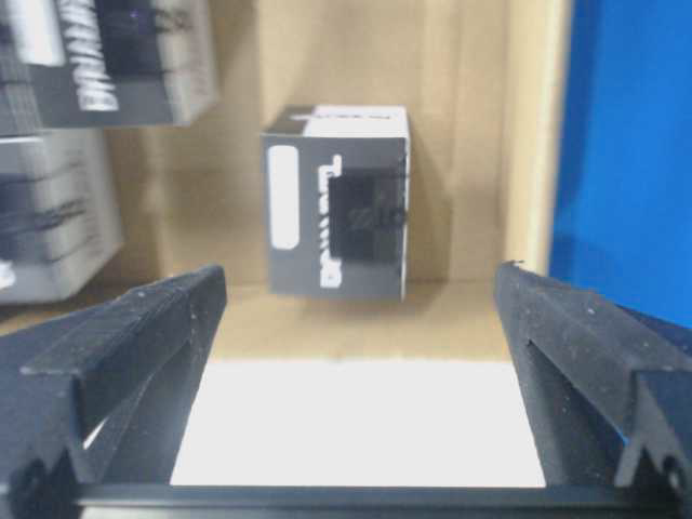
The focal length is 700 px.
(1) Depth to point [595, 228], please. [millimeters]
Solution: Roughly 304 mm from the viewpoint.
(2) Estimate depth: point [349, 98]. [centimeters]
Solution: Somewhere near 28.6 cm.
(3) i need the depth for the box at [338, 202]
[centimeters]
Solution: The depth is 24.8 cm.
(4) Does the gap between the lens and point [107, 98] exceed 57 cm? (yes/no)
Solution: No
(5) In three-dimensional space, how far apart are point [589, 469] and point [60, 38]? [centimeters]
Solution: I'd say 20.7 cm.
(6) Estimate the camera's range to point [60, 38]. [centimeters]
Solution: The depth is 23.1 cm.
